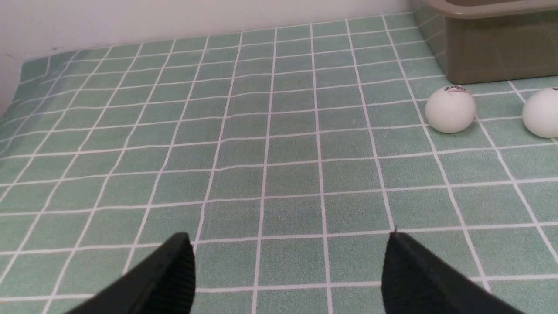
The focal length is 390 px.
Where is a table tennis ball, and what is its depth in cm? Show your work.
Pixel: (450, 111)
Edges: (448, 87), (453, 132)
Apparent size = sqrt((453 - 448)**2 + (132 - 87)**2) = 45 px
True size ~ 3.9 cm
Depth = focal length * true size / apparent size = 390 * 3.9 / 45 = 33.8 cm
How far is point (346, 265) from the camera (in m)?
0.27
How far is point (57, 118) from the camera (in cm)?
44.9
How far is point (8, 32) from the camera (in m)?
0.57
